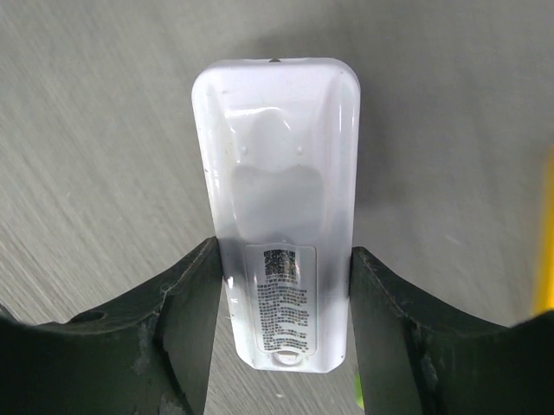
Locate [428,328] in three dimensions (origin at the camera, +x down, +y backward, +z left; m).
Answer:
(0.021, -0.064, -0.027)

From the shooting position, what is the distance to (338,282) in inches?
5.30

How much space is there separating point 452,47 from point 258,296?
120 millimetres

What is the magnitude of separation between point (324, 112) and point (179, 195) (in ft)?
0.32

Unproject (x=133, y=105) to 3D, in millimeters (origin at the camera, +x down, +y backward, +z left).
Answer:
(-44, -163, 61)

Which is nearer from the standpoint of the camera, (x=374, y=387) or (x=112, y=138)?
(x=374, y=387)

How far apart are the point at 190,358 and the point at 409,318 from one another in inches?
2.27

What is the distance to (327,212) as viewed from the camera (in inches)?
4.75

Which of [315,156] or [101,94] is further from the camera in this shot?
[101,94]

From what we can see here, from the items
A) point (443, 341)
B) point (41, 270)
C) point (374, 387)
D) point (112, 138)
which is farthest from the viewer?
point (41, 270)

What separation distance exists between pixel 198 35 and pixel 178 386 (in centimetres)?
12.5

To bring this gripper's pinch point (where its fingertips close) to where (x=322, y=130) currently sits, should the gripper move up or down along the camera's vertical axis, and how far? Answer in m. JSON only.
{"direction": "up", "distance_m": 0.040}

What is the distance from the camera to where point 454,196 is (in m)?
0.17

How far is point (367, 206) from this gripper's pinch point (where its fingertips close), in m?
0.05

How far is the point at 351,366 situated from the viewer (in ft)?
0.72

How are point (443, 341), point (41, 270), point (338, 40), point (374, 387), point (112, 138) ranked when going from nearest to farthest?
point (443, 341), point (374, 387), point (338, 40), point (112, 138), point (41, 270)

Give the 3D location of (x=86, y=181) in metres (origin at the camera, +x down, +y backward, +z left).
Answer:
(-0.013, -0.182, 0.091)

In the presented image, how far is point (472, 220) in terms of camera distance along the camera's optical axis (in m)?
0.17

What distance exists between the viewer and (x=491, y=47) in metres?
0.14

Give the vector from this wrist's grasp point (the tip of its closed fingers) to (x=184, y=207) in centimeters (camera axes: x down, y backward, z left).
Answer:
(-1.8, -3.3, 4.8)

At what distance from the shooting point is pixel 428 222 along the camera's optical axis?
6.82 inches

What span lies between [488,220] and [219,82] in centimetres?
13.7

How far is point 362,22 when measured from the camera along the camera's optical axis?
139mm

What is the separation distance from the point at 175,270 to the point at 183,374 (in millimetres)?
30

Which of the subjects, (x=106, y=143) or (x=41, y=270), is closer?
(x=106, y=143)

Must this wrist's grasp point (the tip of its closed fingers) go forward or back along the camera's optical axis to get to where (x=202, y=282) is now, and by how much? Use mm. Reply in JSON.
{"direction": "back", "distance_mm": 37}

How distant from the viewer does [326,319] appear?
0.14 meters
